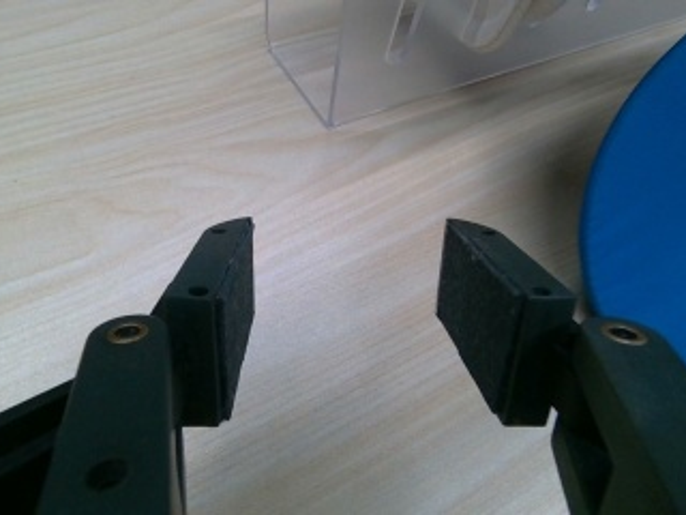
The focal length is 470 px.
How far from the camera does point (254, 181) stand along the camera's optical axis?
0.186m

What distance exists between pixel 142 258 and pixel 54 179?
0.053 metres

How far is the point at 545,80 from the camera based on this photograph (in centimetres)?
24.9

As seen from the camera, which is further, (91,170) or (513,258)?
(91,170)

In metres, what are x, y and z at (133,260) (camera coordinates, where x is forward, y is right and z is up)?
(0.161, -0.074, -0.001)

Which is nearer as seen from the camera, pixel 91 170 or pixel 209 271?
pixel 209 271

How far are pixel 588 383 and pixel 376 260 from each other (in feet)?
0.355

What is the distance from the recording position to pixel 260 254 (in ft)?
0.555

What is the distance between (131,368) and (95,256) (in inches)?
4.42

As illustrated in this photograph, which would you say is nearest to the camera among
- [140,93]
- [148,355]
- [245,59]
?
[148,355]

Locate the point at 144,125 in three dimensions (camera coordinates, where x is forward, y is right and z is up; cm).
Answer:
(19.5, -8.5, 5.7)

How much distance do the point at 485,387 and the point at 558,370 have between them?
0.052 ft

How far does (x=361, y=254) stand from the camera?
6.90 inches

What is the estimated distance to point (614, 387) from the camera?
6.4 centimetres

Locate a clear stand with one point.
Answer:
(378, 65)

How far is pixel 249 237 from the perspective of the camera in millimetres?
109

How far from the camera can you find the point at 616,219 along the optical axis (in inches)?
6.40

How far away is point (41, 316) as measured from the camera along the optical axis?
0.145 m
